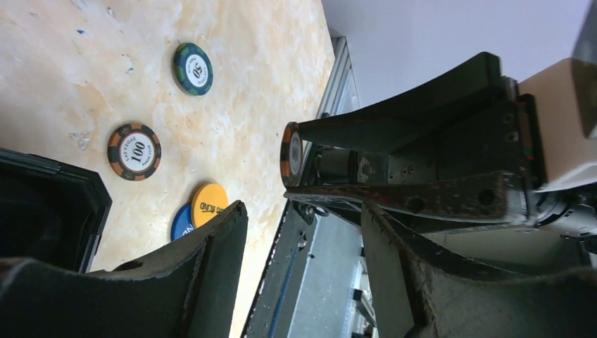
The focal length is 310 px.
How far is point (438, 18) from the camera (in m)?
0.581
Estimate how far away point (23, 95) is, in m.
0.151
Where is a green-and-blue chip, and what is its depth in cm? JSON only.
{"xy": [193, 70], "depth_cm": 24.9}
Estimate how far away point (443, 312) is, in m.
0.061
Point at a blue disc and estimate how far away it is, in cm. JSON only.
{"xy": [179, 223], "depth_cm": 24.6}
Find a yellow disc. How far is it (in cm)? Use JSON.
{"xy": [210, 198], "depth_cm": 27.4}
